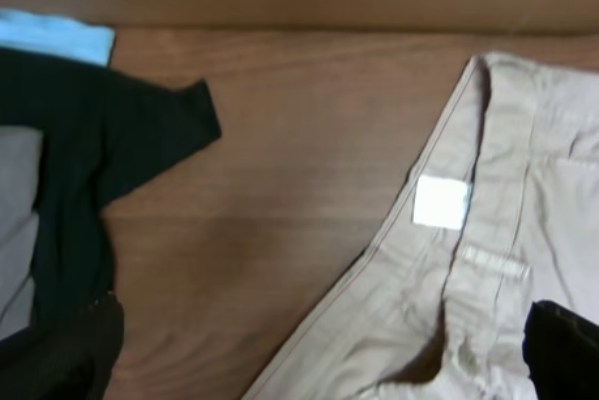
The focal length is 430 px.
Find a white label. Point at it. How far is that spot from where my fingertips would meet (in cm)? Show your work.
Where the fingertips would meet: at (322, 316), depth ≈ 9.5 cm
White label: at (443, 192), depth ≈ 35.1 cm
Ahead = object depth - fingertip depth = 35.1 - 9.5 = 25.6 cm
Right of the fingertips ≈ 9.7 cm
Down from the fingertips ≈ -1.2 cm
Distance = sqrt(ahead^2 + right^2 + down^2) = sqrt(25.6^2 + 9.7^2 + (-1.2)^2) = 27.4 cm
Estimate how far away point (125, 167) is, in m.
0.345
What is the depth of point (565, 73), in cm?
37.3
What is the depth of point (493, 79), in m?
0.357
